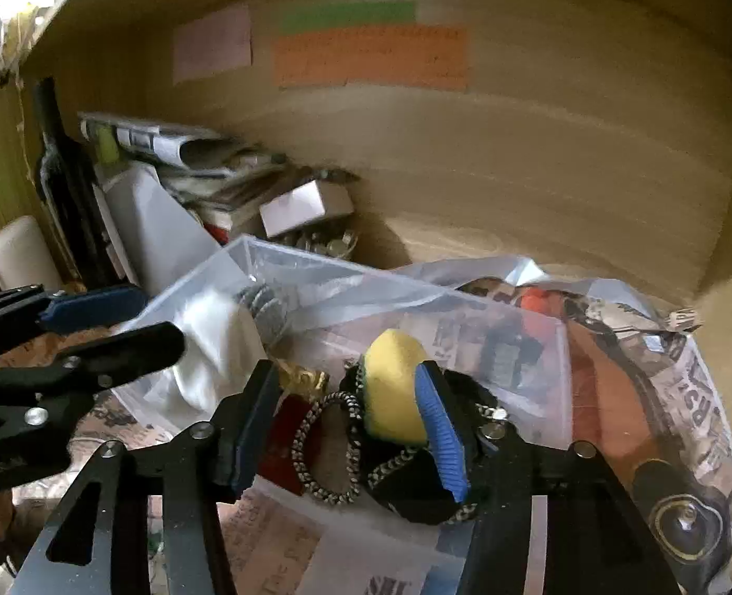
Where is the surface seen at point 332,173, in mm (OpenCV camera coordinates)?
(-32, -122, 302)

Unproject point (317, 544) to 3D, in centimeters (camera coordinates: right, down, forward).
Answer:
(-2.4, 13.6, 13.8)

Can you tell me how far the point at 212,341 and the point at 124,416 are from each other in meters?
0.151

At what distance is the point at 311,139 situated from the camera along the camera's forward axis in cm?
31.9

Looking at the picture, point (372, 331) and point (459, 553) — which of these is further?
point (372, 331)

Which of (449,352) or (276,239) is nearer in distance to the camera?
(449,352)

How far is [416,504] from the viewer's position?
0.456ft

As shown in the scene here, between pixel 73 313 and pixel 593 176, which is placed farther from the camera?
pixel 593 176

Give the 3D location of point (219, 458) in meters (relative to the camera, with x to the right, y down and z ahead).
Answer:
(-0.036, 0.041, 0.067)

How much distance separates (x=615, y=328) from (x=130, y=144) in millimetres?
566

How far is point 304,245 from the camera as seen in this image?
30.5cm

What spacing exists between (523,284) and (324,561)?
30.7 cm

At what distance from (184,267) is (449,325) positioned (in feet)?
0.845

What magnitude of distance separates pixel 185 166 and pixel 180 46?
23.1 cm

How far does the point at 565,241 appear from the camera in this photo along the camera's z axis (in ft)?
0.908

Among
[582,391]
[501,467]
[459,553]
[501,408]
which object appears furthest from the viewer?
[582,391]

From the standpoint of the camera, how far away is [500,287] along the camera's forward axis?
1.069 feet

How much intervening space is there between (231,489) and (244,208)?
0.925 ft

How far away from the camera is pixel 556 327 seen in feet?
0.597

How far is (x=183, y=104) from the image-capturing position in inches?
13.22

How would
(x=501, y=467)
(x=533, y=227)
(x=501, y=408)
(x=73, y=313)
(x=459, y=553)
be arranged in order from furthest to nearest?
(x=533, y=227) > (x=501, y=408) > (x=459, y=553) > (x=73, y=313) > (x=501, y=467)

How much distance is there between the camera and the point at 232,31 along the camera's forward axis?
10.08 inches

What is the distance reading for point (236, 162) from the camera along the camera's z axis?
30.0 centimetres
